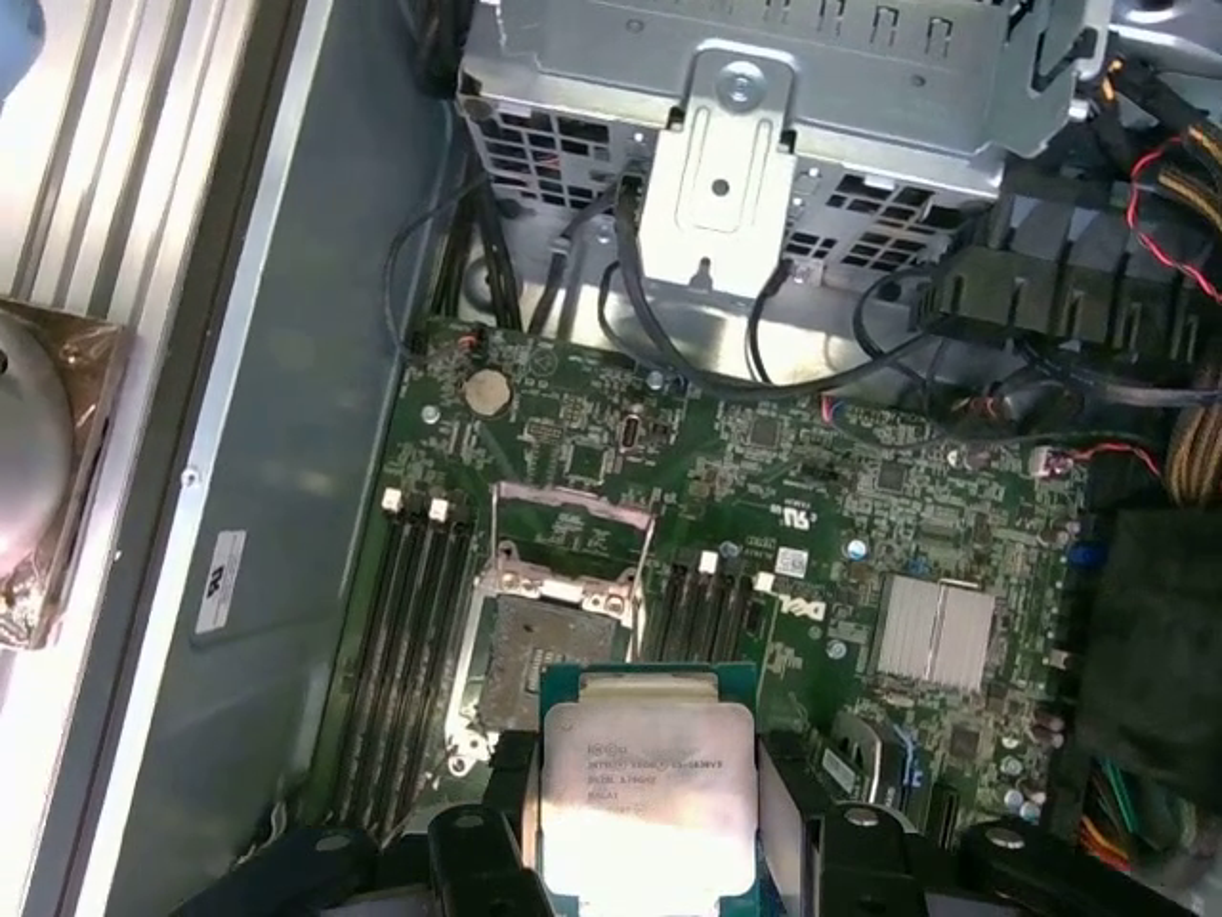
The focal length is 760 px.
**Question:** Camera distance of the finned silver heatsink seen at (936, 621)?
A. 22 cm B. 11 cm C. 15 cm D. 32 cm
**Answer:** D. 32 cm

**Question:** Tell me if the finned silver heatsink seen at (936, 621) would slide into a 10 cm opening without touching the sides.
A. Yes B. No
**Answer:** A. Yes

